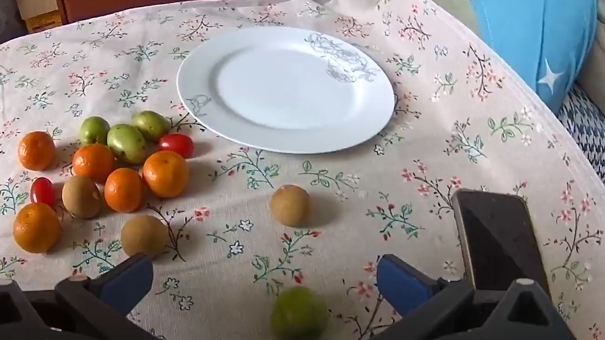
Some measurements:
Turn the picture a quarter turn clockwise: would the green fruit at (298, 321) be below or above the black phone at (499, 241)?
above
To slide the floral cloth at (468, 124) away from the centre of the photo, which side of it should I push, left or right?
left
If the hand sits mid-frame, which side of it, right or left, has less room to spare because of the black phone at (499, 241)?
right
